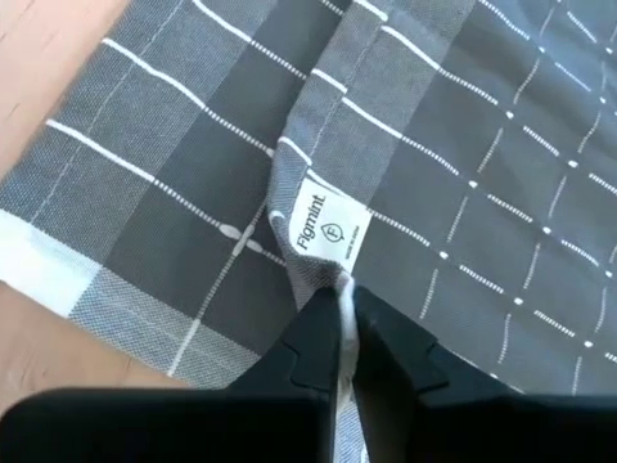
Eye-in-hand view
Q1. How far away from the viewer does the point at (359, 205) sit? Measure in inches.
A1. 5.8

Q2. What is the true 3D distance from the point at (196, 341) to the point at (133, 230)? Measure in inches.
A2. 1.6

Q3. Depth to the point at (91, 107), please. Measure in inches.
A3. 5.1

